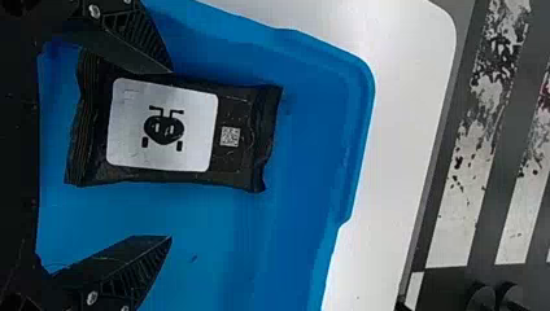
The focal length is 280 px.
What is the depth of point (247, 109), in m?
0.213
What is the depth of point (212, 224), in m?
0.251
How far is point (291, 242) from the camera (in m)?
0.239
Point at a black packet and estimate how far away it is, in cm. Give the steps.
Location: (247, 104)
Opposite edges: (76, 117), (272, 149)
Size in the image = sqrt((272 - 76)^2 + (149 - 117)^2) = 199 px
Physical size: about 13.7 cm
Distance = focal length * physical size / size in the image = 280 * 13.7 / 199 = 19.3 cm
